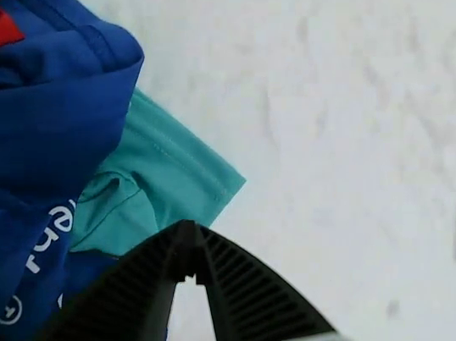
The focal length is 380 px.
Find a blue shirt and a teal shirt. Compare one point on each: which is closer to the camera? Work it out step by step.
Blue shirt: pixel (10, 145), depth ≈ 14.0 cm
Teal shirt: pixel (163, 187), depth ≈ 18.9 cm
Compare the depths: 14.0 < 18.9
Answer: blue shirt
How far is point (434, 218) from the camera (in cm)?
18.2
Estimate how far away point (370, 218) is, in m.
0.18
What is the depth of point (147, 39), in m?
0.19
